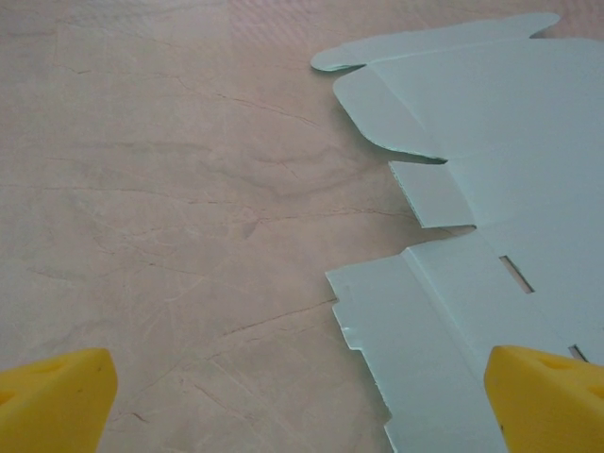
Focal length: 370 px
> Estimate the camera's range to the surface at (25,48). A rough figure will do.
about 11 in
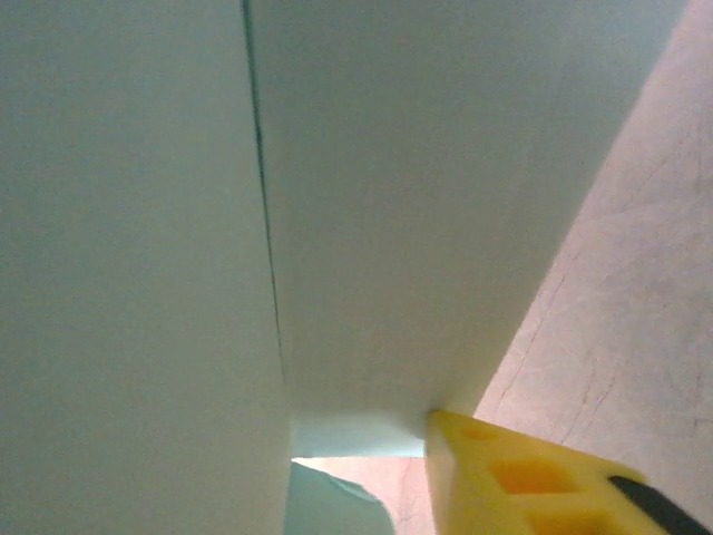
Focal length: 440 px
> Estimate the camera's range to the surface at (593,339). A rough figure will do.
about 5 in
